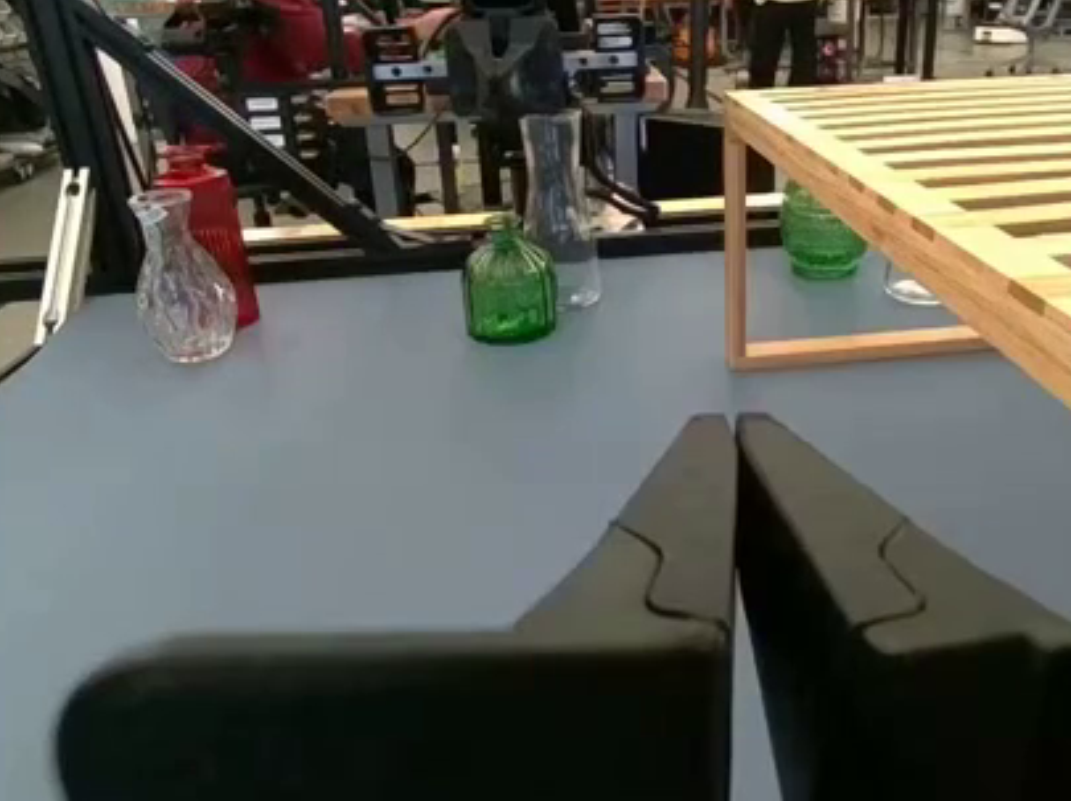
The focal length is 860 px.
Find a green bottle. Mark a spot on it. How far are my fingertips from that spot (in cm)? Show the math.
Where the fingertips would meet: at (720, 464), depth ≈ 10.9 cm
Green bottle: at (509, 270), depth ≈ 57.9 cm
Ahead = object depth - fingertip depth = 57.9 - 10.9 = 47.0 cm
Right of the fingertips ≈ -9.7 cm
Down from the fingertips ≈ -5.0 cm
Total distance = √(ahead² + right² + down²) = √(47.0² + (-9.7)² + (-5.0)²) = 48.3 cm
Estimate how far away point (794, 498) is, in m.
0.08
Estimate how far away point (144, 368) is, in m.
0.57
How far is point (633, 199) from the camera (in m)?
0.76
